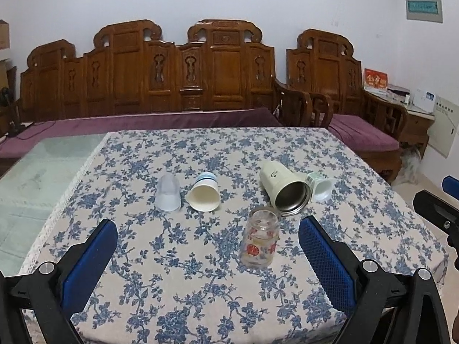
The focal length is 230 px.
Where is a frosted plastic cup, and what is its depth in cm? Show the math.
Location: (167, 200)
Edge pixels: (156, 192), (180, 192)
Size in the image = 180 − 156 = 24 px
True size ≈ 5.4 cm
Distance = focal length × true size / size in the image = 230 × 5.4 / 24 = 51.8 cm
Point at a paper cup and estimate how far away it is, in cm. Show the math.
Location: (204, 197)
Edge pixels: (193, 185), (220, 201)
Size in the image = √((220 − 193)² + (201 − 185)²) = 31 px
True size ≈ 7.0 cm
Distance = focal length × true size / size in the image = 230 × 7.0 / 31 = 51.9 cm
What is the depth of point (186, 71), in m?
1.49
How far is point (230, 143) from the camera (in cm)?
82.5
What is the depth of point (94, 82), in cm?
147.0
